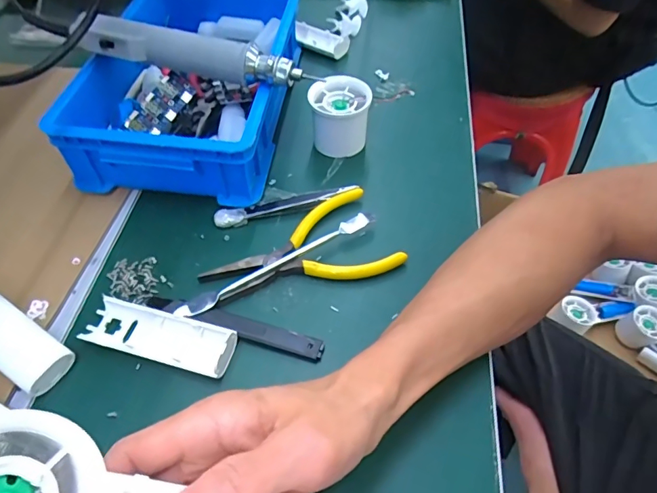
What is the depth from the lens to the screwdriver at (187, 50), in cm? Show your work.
Opposite edges: (85, 32), (325, 79)
Real size parallel to the image plane ≈ 20.1 cm
Size in pixels = √((325 - 85)² + (79 - 32)²) = 245 px
Focal length ≈ 460 px
Depth = focal length · real size / size in pixels = 460 · 20.1 / 245 = 37.7 cm
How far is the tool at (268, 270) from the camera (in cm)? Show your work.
Opposite edges: (177, 315), (371, 217)
Real size parallel to the image plane ≈ 16.9 cm
Size in pixels = √((371 - 177)² + (315 - 217)²) = 217 px
Depth = focal length · real size / size in pixels = 460 · 16.9 / 217 = 35.8 cm
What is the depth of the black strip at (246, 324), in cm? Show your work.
Opposite edges: (148, 299), (322, 353)
Real size parallel to the image plane ≈ 13.0 cm
Size in pixels = √((322 - 148)² + (353 - 299)²) = 182 px
Depth = focal length · real size / size in pixels = 460 · 13.0 / 182 = 32.9 cm
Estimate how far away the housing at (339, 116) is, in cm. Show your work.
Opposite edges: (339, 75), (339, 158)
Real size parallel to the image plane ≈ 7.8 cm
Size in pixels = 158 - 75 = 83 px
Depth = focal length · real size / size in pixels = 460 · 7.8 / 83 = 43.2 cm
